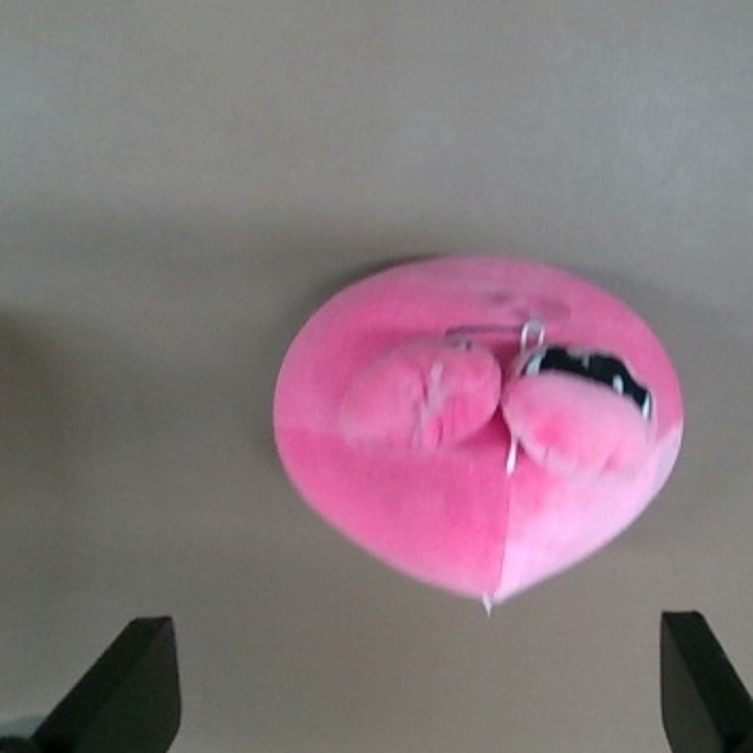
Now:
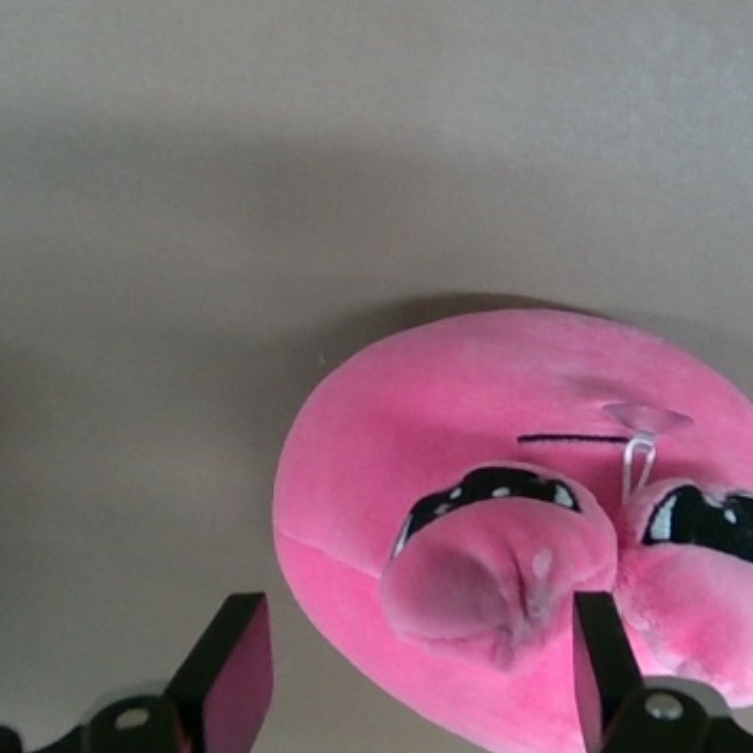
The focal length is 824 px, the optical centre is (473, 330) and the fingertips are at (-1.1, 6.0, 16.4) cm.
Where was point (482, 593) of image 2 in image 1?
[401, 399]
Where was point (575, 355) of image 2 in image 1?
[494, 279]
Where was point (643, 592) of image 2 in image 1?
[518, 405]
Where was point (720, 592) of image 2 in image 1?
[566, 397]
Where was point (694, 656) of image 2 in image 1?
[551, 442]
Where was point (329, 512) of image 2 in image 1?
[311, 398]
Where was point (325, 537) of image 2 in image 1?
[309, 418]
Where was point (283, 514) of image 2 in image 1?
[279, 411]
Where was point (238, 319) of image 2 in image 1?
[246, 285]
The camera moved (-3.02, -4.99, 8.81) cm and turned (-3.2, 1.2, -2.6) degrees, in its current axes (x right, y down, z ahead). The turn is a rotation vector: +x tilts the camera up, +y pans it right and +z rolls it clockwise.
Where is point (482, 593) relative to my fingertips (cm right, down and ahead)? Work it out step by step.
In image 1: (401, 399)
Lens distortion: small
With the camera's turn undone = (401, 399) rotated by (3.2, -1.2, 2.6) degrees = (382, 349)
Shift in y = 349 − 593 = -244 px
Pixels from centre = 349 − 330 = 19 px
Depth = (focal length × move down − pixels from centre × move ahead) / shift = (824 × (-4.99) − 19 × 8.81) / (-244) = (-4111.76 − 167.39) / (-244) = -4279.15 / (-244) = 17.5 cm
Right of the camera = (x − centre x) × depth / focal length = (482 − 473) × 17.5 / 824 = 0.2 cm
Down from the camera = (y − centre y) × depth / focal length = (593 − 330) × 17.5 / 824 = 5.6 cm
From the fingertips = (right, down, depth) − fingertips = (0.2, 5.6, 17.5) − (-1.1, 6.0, 16.4) = (1.3, -0.4, 1.1) cm
Would the fingertips close on that exact spot? maybe
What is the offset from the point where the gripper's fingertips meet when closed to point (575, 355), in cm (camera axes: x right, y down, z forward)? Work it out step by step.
In image 1: (494, 279)
Lens distortion: small
With the camera's turn undone = (494, 279) rotated by (3.2, -1.2, 2.6) degrees = (480, 233)
Shift in y = 233 − 355 = -122 px
Pixels from centre = 233 − 330 = -97 px
Depth = (focal length × move down − pixels from centre × move ahead) / shift = (824 × (-4.99) − (-97) × 8.81) / (-122) = (-4111.76 − (-854.57)) / (-122) = -3257.19 / (-122) = 26.7 cm
Right of the camera = (x − centre x) × depth / focal length = (575 − 473) × 26.7 / 824 = 3.3 cm
Down from the camera = (y − centre y) × depth / focal length = (355 − 330) × 26.7 / 824 = 0.8 cm
From the fingertips = (right, down, depth) − fingertips = (3.3, 0.8, 26.7) − (-1.1, 6.0, 16.4) = (4.4, -5.2, 10.3) cm
Would the fingertips close on that exact spot? no
